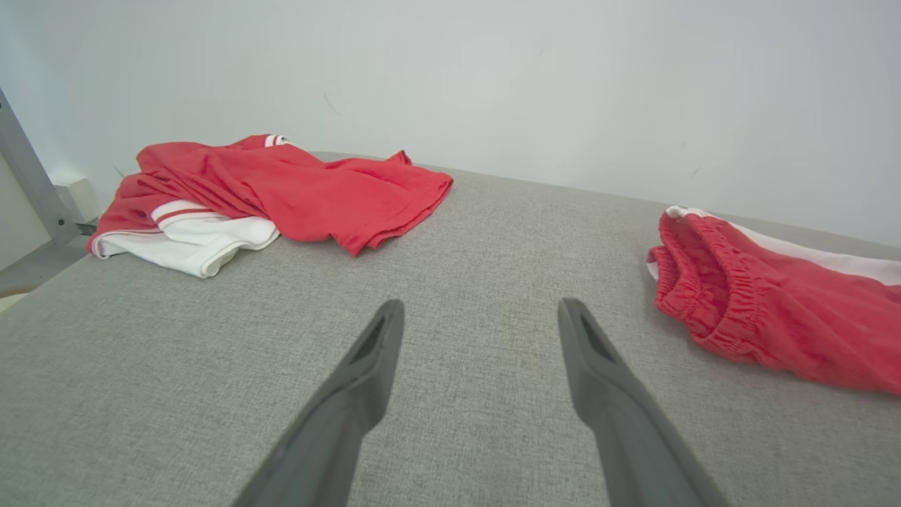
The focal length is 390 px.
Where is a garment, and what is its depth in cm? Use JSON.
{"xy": [209, 201], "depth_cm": 29.8}
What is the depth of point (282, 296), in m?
0.257
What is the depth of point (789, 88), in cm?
51.0
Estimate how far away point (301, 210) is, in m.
0.296
